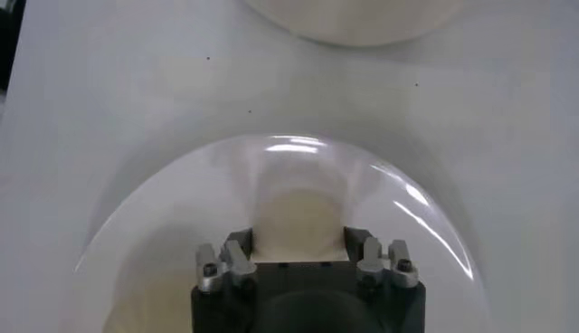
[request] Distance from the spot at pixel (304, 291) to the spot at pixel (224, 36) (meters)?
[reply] About 0.230 meters.
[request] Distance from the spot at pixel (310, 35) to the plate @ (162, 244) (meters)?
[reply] About 0.218 meters.
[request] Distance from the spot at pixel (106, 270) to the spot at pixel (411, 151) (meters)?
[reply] About 0.265 meters.
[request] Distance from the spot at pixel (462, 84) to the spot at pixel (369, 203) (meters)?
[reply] About 0.149 meters.
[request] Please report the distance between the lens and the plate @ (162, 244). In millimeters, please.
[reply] About 230 millimeters.
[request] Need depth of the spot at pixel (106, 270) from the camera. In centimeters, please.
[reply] About 21.7 centimeters.
